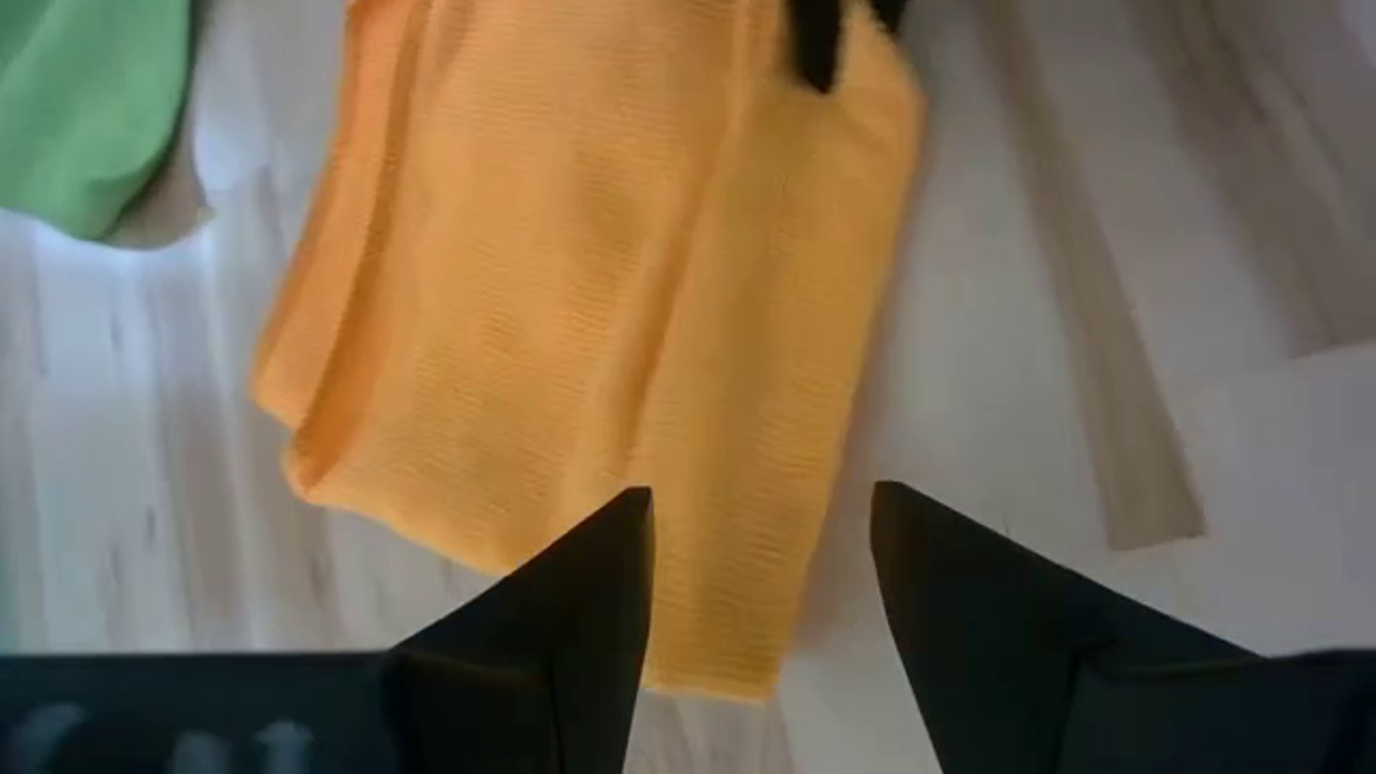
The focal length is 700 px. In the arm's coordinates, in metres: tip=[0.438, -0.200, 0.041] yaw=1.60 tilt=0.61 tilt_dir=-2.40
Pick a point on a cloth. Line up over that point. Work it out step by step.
Cloth: pixel (93, 54)
Going straight down, the gripper lands at: (816, 504)
Gap right in the image: about -0.282 m
Gap up in the image: about 0.168 m
Image right, in the arm's axes = (cos(yaw), sin(yaw)) = (cos(1.60), sin(1.60)) = (-0.029, 1.000)
Image up, in the arm's axes = (-sin(yaw), cos(yaw)) = (-1.000, -0.029)
Move = gap right * image right + gap up * image up = -0.282 * (-0.029, 1.000) + 0.168 * (-1.000, -0.029) = (-0.160, -0.287) m
Target = tip + move = (0.438, -0.200) + (-0.160, -0.287) = (0.278, -0.487) m
Distance to move = sqrt((-0.160)^2 + (-0.287)^2) = 0.329 m
Already lined up (within 0.02 m)? 0.329 >= 0.02, so no
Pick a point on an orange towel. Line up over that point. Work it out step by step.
Orange towel: pixel (581, 299)
Going straight down, the gripper lands at: (816, 504)
Gap right in the image: about -0.054 m
Gap up in the image: about 0.047 m
Image right, in the arm's axes = (cos(yaw), sin(yaw)) = (cos(1.60), sin(1.60)) = (-0.029, 1.000)
Image up, in the arm's axes = (-sin(yaw), cos(yaw)) = (-1.000, -0.029)
Move = gap right * image right + gap up * image up = -0.054 * (-0.029, 1.000) + 0.047 * (-1.000, -0.029) = (-0.045, -0.055) m
Target = tip + move = (0.438, -0.200) + (-0.045, -0.055) = (0.393, -0.255) m
Distance to move = sqrt((-0.045)^2 + (-0.055)^2) = 0.071 m
Already lined up (within 0.02 m)? 0.071 >= 0.02, so no
